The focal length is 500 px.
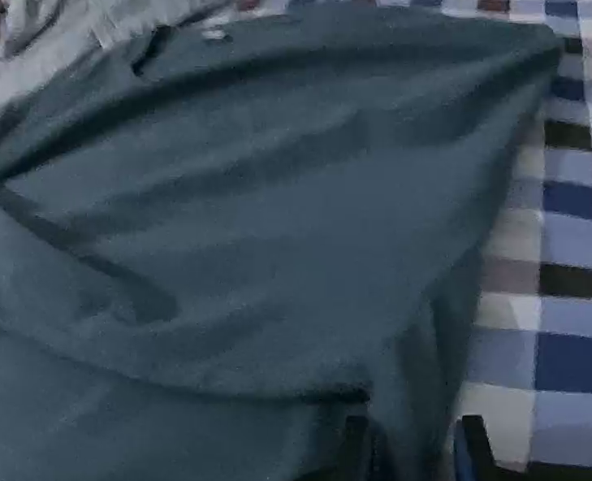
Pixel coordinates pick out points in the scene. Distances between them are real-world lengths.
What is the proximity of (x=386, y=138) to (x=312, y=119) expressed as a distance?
1.65 inches

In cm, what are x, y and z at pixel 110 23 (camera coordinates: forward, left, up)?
(45.2, 19.8, 21.9)

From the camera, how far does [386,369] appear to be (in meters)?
0.139

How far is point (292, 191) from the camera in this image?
219 mm

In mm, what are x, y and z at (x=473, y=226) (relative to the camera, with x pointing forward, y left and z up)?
(182, -67, 6)

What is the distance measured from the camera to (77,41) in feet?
1.546

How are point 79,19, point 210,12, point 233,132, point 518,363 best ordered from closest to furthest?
1. point 518,363
2. point 233,132
3. point 210,12
4. point 79,19

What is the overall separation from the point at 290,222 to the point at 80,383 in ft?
0.344

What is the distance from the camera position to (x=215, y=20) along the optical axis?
0.399m

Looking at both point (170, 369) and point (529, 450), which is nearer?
point (529, 450)

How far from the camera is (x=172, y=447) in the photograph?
0.149m

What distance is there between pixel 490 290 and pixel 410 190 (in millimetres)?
53

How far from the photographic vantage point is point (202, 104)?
293mm

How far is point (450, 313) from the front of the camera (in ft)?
0.510

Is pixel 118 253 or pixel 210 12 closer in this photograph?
pixel 118 253

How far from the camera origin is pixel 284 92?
27.8 cm

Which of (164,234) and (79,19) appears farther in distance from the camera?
(79,19)

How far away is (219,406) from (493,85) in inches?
7.83

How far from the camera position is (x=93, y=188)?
25.7cm

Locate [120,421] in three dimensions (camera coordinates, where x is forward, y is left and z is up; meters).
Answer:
(0.158, 0.063, -0.059)

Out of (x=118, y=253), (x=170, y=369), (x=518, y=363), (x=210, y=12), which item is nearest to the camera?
(x=518, y=363)

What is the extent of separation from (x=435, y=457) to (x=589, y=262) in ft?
0.340

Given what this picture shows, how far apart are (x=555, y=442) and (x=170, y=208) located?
18.6cm
